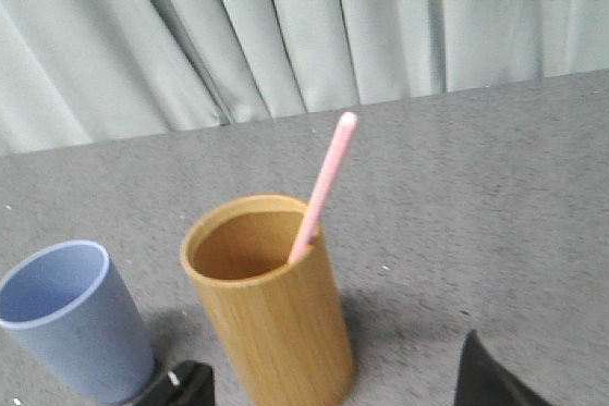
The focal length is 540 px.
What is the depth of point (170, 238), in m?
0.551
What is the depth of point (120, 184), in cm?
65.8
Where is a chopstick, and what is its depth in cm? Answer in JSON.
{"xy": [323, 188], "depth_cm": 25.8}
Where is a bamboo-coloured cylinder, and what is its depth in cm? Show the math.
Position in the image: (272, 310)
Endpoints: (219, 337), (333, 280)
Size in the image = √((333 - 219)² + (337 - 280)²) = 127 px
Physical size ≈ 7.4 cm
Distance = focal length · physical size / size in the image = 540 · 7.4 / 127 = 31.5 cm
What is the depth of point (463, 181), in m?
0.523
